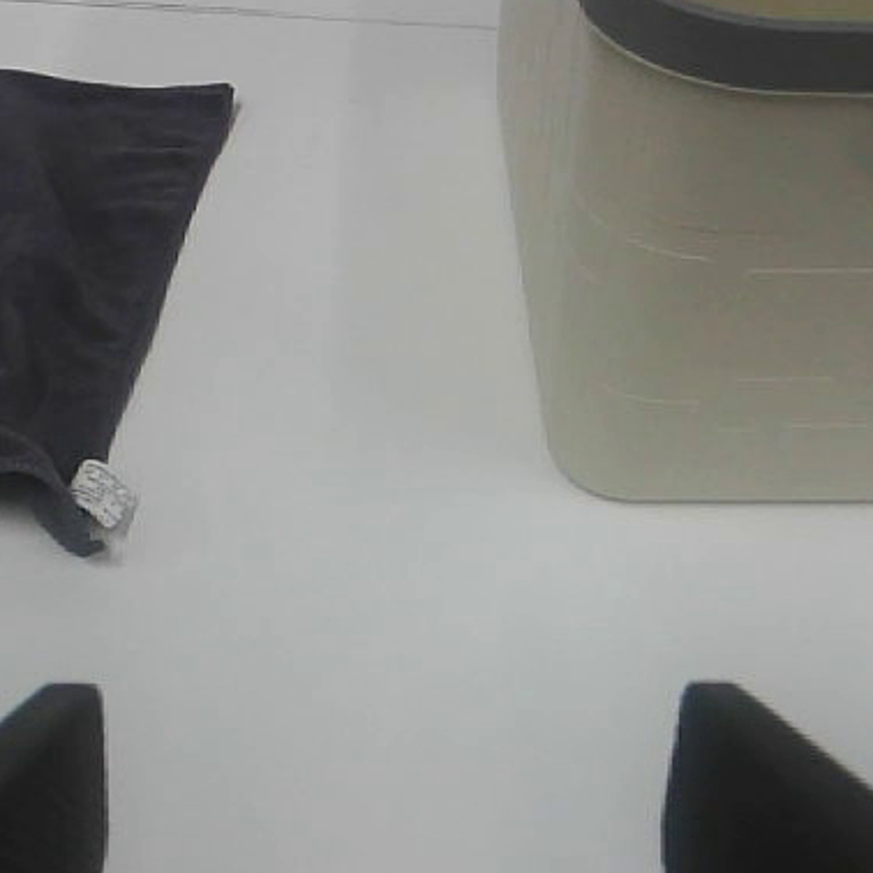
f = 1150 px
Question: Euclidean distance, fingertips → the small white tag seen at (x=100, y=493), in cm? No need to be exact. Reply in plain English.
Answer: Straight-line range from the fingertips to the small white tag seen at (x=100, y=493): 35 cm.

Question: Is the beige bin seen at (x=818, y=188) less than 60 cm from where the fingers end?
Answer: yes

